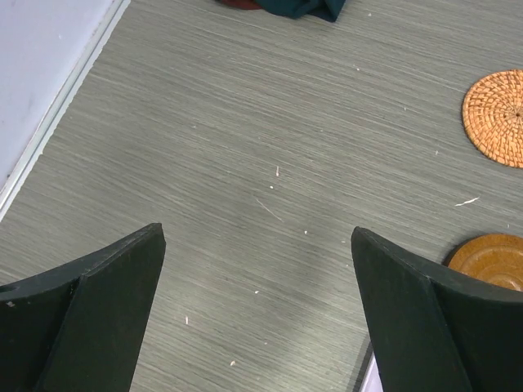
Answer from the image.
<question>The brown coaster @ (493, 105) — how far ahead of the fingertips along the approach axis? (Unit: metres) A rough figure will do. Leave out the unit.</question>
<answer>0.20</answer>
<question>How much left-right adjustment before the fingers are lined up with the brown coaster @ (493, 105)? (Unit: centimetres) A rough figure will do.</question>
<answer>24 right</answer>
